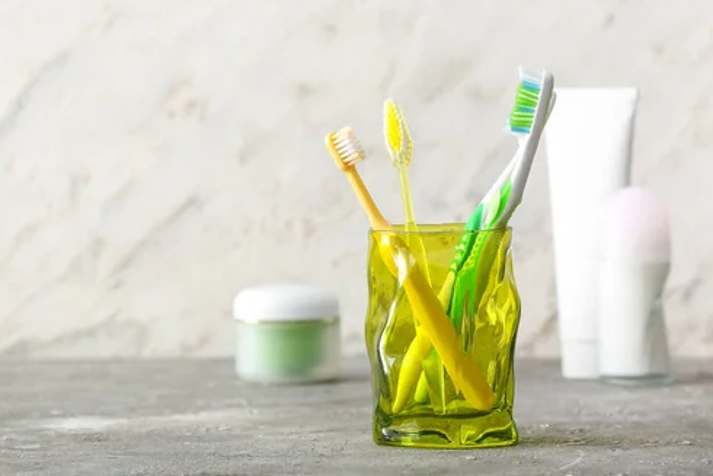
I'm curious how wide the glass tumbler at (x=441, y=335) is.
Around 74 mm

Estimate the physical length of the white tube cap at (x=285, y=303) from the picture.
Around 65 mm

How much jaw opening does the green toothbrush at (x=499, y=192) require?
Around 15 mm

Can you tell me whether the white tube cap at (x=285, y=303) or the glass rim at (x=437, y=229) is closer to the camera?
The glass rim

